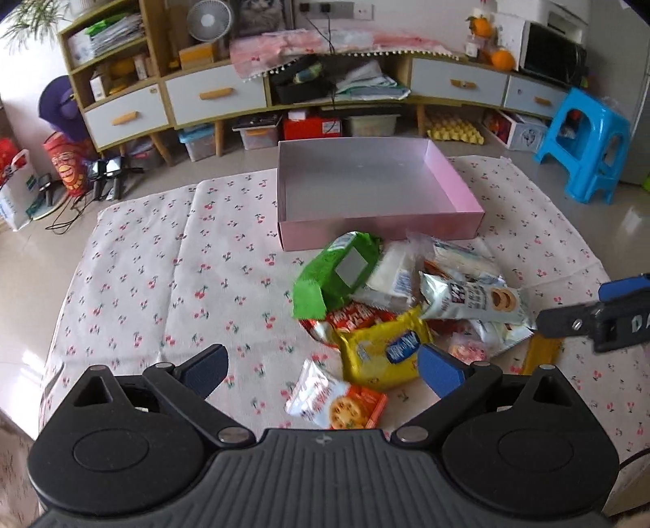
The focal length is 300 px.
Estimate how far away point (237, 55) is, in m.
0.813
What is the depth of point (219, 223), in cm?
38.4
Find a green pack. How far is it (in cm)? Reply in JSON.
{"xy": [323, 288], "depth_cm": 24.8}
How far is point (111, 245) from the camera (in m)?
0.371
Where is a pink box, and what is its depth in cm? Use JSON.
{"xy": [386, 187], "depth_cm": 42.2}
